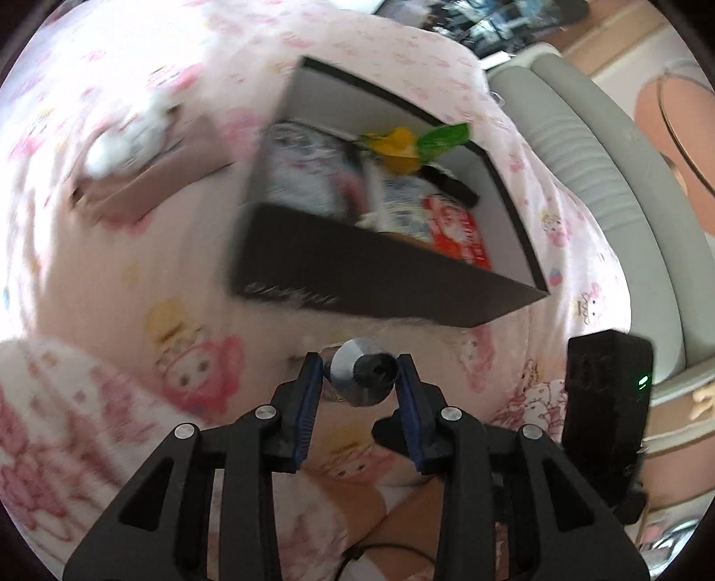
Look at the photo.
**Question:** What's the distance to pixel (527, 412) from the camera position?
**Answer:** 10.8in

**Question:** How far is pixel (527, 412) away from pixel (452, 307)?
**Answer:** 7.3in

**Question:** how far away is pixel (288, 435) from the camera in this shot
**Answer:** 2.9in

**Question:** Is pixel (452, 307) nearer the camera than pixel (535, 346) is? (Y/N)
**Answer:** Y

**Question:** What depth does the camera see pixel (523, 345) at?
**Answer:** 14.4in

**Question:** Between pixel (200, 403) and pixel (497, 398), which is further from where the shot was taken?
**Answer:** Pixel (497, 398)

